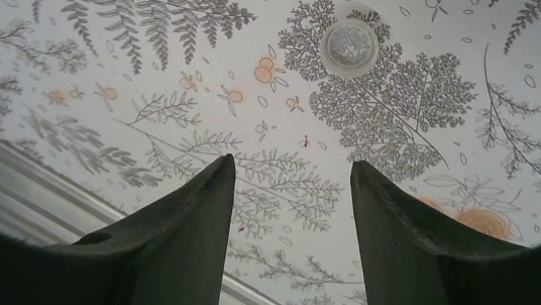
The depth of the pale rail seen at (32, 188) is 32cm.
From the image, the width of the round pale cap seen at (350, 46) is estimated at 3cm.
